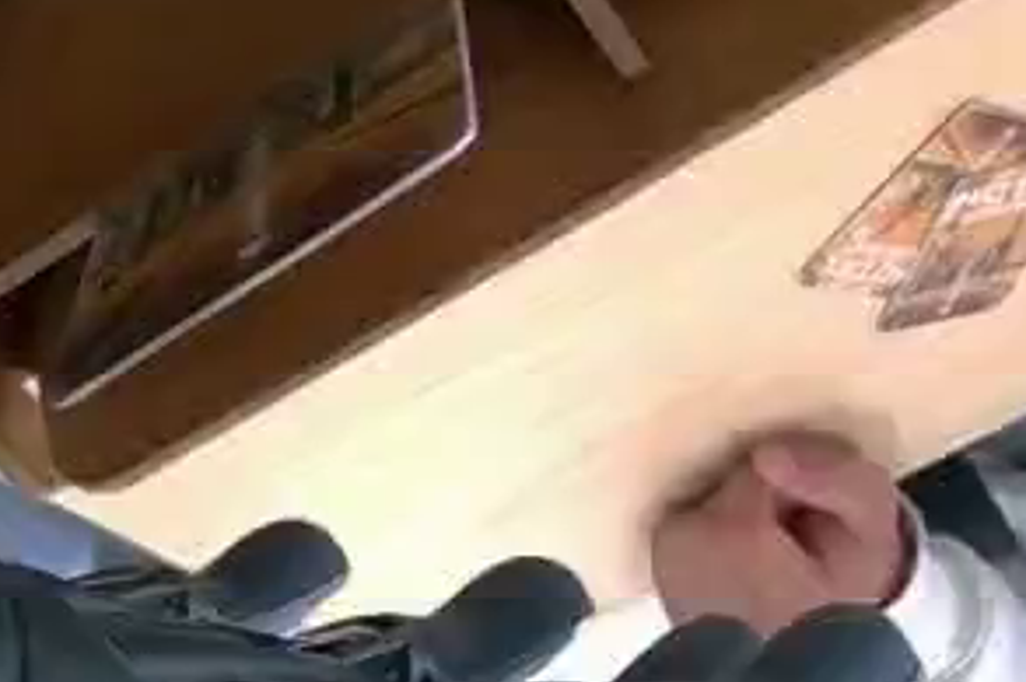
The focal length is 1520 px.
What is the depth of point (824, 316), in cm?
52.6
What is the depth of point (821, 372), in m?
0.56
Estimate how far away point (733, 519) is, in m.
0.58
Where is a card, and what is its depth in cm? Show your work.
Pixel: (985, 138)
Endpoints: (821, 286), (1021, 117)
Size in the image = sqrt((1021 - 821)^2 + (286 - 117)^2) = 262 px
Real size: about 8.5 cm
Distance from the camera = focal length * real size / size in the image = 1520 * 8.5 / 262 = 49.3 cm
